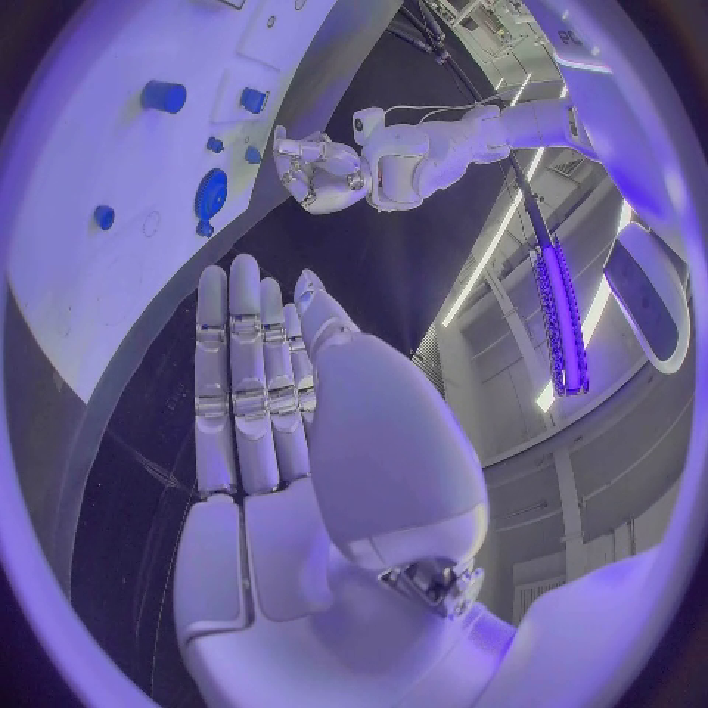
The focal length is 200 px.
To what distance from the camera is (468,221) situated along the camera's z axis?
1070 mm

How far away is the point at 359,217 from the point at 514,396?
255.0 centimetres

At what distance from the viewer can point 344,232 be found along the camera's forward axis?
1054 mm

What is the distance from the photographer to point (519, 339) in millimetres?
1787

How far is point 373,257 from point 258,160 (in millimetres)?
976

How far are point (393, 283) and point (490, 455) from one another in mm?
2156

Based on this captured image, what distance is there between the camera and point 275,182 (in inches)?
16.61

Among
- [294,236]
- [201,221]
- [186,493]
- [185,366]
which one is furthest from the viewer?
[294,236]

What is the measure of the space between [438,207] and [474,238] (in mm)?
333

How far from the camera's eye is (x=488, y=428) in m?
2.148

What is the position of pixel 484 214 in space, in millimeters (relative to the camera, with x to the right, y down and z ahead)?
(943, -763, 1046)

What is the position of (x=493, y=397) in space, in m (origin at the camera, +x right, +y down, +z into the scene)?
(1.977, 0.479, 2.237)

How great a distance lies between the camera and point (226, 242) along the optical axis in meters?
0.344

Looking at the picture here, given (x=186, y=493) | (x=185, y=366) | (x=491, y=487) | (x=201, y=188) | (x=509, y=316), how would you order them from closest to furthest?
(x=201, y=188) → (x=186, y=493) → (x=185, y=366) → (x=491, y=487) → (x=509, y=316)

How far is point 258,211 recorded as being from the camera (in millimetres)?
433

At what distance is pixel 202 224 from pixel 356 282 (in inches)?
41.13

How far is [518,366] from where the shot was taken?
6.703 ft

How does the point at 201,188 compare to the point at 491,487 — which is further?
the point at 491,487

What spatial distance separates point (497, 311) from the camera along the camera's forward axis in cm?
234.0

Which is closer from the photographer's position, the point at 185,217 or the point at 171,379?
the point at 185,217

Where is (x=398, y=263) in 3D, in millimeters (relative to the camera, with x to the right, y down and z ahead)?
(324, -451, 1170)

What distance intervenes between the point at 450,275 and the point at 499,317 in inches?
70.65

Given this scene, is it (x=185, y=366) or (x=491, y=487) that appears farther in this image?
(x=491, y=487)
